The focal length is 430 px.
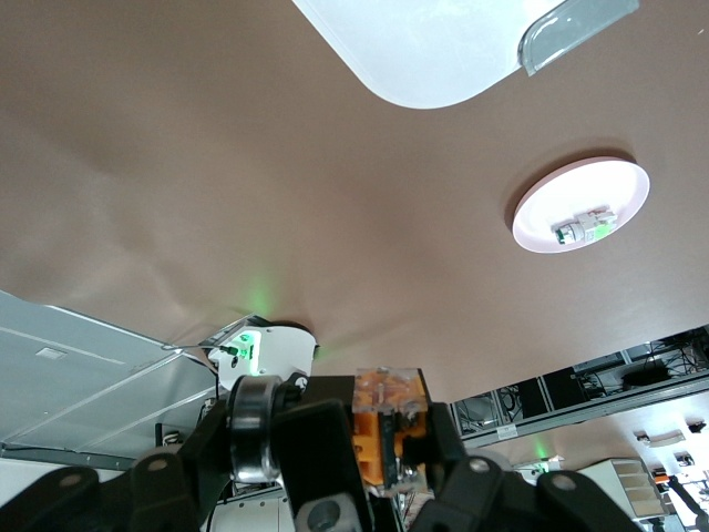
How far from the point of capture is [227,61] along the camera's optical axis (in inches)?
15.60

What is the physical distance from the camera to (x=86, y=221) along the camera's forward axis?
539 mm

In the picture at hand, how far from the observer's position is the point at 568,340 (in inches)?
39.44

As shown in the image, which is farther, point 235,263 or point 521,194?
point 235,263

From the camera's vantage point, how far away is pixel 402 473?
13.3cm

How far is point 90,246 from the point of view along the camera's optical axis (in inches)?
22.76

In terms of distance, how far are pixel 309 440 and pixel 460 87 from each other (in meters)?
0.239

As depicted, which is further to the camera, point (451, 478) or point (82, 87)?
point (82, 87)

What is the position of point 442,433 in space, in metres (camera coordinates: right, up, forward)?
(0.026, -0.050, 0.131)

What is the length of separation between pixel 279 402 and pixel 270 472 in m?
0.021

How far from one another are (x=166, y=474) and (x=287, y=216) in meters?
0.481

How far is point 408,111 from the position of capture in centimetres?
45.7

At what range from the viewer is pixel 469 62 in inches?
10.33

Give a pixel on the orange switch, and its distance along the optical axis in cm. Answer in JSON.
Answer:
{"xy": [387, 426], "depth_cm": 13.2}

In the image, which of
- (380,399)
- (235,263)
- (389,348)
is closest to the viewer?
(380,399)

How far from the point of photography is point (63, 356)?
2.276 meters

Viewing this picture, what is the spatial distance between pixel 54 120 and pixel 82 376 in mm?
2546

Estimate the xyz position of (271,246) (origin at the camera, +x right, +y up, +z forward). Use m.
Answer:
(-0.123, 0.035, 0.615)
